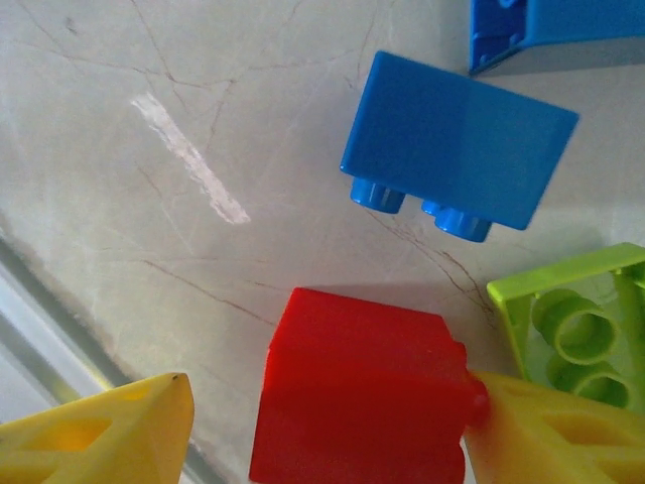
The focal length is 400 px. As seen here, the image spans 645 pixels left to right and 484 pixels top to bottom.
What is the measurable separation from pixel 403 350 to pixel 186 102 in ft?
0.24

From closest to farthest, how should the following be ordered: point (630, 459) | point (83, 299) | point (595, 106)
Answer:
point (630, 459) → point (595, 106) → point (83, 299)

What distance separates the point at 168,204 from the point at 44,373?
66 mm

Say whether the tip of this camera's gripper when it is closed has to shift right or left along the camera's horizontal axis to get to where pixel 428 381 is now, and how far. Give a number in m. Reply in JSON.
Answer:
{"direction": "right", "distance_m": 0.019}

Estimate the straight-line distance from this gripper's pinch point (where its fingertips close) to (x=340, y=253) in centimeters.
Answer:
3.3

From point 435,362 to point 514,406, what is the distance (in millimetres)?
15

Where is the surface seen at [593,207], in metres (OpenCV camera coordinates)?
(0.063, -0.008, 0.089)

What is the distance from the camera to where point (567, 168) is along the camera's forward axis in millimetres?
88

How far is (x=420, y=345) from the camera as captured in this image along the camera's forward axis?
0.08 meters

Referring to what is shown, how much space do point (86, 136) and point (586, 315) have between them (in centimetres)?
12.6

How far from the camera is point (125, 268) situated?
10.5cm

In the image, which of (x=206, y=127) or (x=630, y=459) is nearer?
(x=630, y=459)

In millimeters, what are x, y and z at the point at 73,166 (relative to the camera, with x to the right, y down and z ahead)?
(-62, -19, 99)

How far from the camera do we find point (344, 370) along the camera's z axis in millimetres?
72

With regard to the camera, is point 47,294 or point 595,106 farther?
point 47,294

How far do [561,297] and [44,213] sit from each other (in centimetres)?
13.0

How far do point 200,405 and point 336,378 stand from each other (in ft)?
0.20

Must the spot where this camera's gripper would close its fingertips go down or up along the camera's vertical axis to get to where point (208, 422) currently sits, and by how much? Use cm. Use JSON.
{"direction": "down", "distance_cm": 1.7}

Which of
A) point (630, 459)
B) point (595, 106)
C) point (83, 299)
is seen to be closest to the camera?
point (630, 459)

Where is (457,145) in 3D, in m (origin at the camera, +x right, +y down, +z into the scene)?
(0.021, -0.015, 0.061)

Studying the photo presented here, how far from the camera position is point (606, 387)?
92mm

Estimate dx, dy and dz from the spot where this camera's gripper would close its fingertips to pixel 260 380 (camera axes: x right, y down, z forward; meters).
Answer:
(-0.017, 0.003, 0.017)

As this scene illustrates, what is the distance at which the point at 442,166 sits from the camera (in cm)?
6.2

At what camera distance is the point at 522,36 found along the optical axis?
58 millimetres

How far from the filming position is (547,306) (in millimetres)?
91

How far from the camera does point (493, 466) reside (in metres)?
0.08

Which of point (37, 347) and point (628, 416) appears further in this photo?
point (37, 347)
